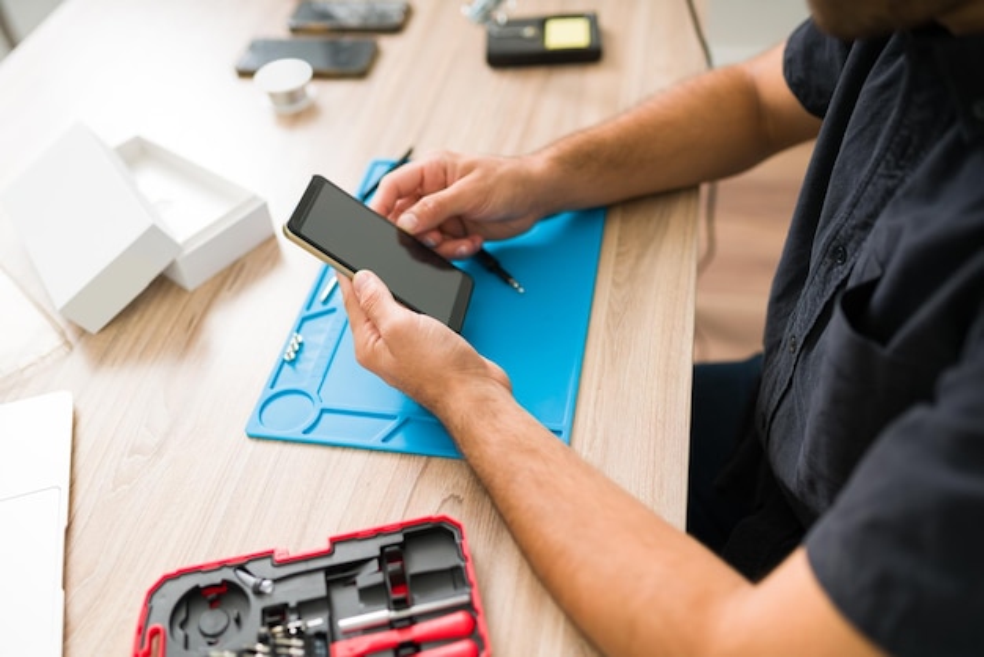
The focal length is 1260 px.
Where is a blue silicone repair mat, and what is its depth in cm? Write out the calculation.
Pixel: (492, 327)
Edge pixels: (247, 428), (593, 286)
Apparent size = √((593 - 247)² + (428 - 286)²) = 374 px
Real size ≈ 26.5 cm
Depth = focal length × real size / apparent size = 1260 × 26.5 / 374 = 89.3 cm
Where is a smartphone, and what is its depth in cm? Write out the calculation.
Pixel: (378, 252)
Edge pixels: (299, 203), (467, 307)
Apparent size = √((467 - 299)² + (307 - 203)²) = 198 px
Real size ≈ 14.1 cm
Depth = focal length × real size / apparent size = 1260 × 14.1 / 198 = 89.7 cm
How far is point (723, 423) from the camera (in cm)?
102.1
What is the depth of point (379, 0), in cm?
123.1
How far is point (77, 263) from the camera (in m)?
0.912
